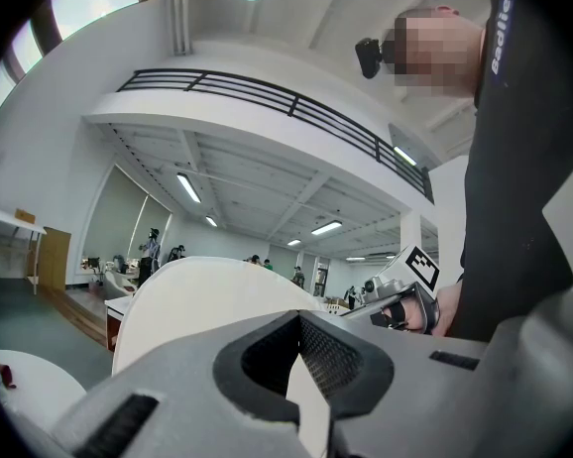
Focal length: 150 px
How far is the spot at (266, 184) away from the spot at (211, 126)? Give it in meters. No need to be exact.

Roughly 1.55 m

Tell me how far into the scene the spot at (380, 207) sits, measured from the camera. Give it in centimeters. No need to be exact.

Roughly 259 cm

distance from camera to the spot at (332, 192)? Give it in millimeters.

Roughly 2567 mm

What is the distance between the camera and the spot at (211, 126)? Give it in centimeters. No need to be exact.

Roughly 136 cm

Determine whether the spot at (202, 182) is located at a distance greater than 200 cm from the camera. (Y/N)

Y

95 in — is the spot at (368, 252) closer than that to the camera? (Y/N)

N

